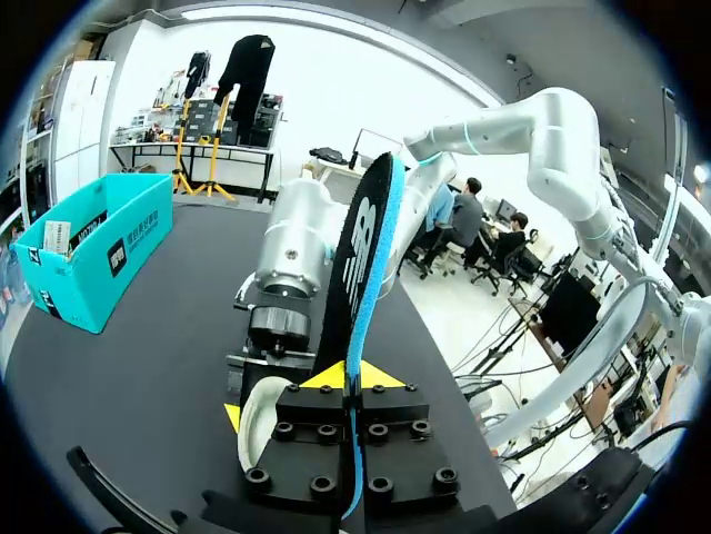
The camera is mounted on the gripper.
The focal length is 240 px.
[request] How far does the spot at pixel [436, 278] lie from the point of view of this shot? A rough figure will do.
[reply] ~2.6 m.
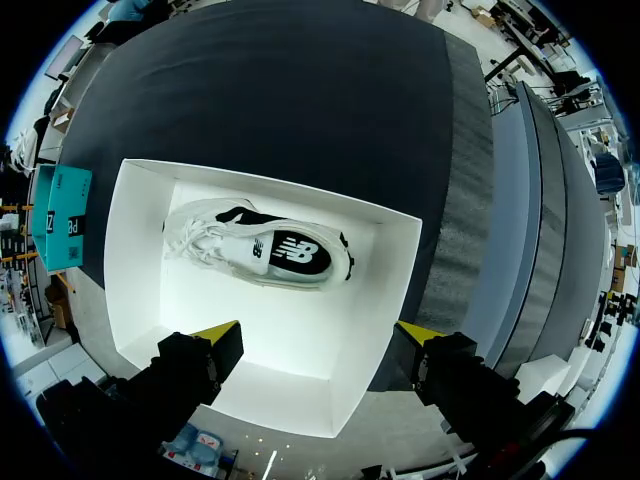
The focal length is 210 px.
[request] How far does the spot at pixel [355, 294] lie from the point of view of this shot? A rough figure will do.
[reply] ~0.3 m.
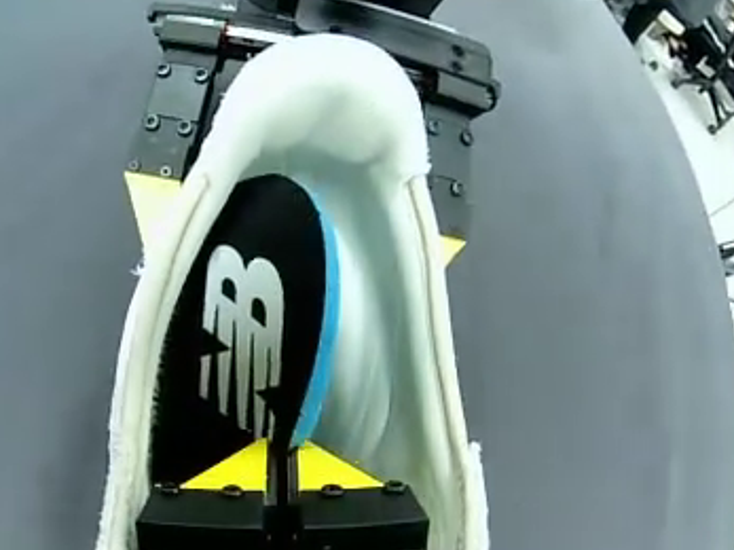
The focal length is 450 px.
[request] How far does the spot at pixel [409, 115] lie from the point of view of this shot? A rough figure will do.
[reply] ~0.1 m.
